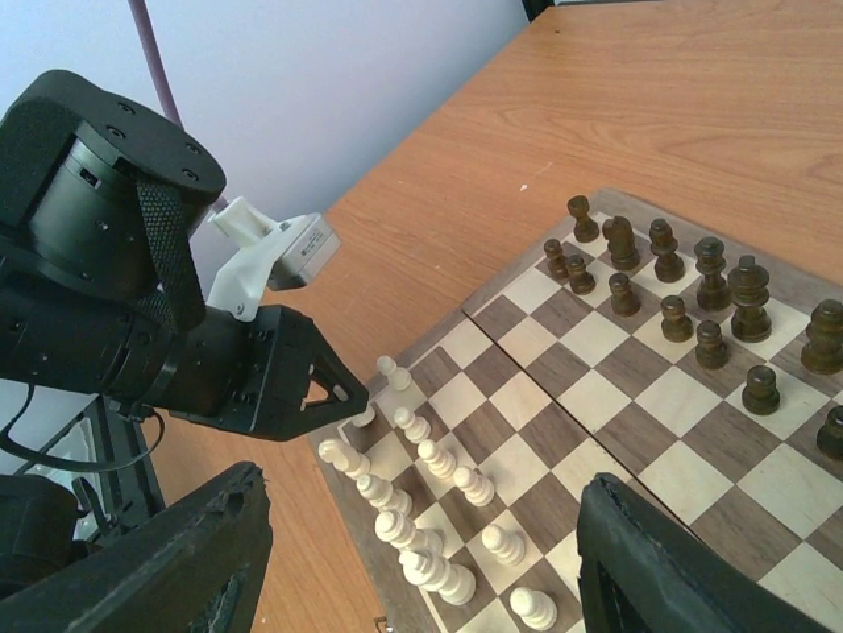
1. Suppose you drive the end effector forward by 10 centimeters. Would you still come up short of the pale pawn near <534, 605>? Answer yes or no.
No.
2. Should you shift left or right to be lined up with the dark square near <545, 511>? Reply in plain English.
The lateral correction needed for the dark square near <545, 511> is to the right.
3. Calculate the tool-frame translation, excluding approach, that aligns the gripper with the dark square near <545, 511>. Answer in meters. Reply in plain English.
To line the gripper up with the dark square near <545, 511> in its own frame, it should move 0.060 meters right and 0.136 meters down.
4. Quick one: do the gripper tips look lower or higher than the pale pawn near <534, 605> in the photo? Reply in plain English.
In the photo, the gripper tips appear higher than the pale pawn near <534, 605>.
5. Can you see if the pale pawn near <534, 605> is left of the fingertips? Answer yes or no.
No.
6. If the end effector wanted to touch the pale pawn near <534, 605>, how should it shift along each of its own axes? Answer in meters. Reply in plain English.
The TCP reaches the pale pawn near <534, 605> after a tool-frame translation of 0.046 meters right, 0.137 meters down and 0.066 meters forward.
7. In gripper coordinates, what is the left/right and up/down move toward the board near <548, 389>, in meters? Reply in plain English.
The in-plane displacement from the gripper axis to the board near <548, 389> amounts to 0.071 meters right and 0.106 meters down.
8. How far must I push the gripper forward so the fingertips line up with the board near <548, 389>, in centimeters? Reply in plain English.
Ignoring sideways offset, the board near <548, 389> is ahead of the fingertips along the tool axis by 17.8 centimeters.
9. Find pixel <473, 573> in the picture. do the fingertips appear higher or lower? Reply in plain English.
In the picture, the fingertips appear higher than pixel <473, 573>.
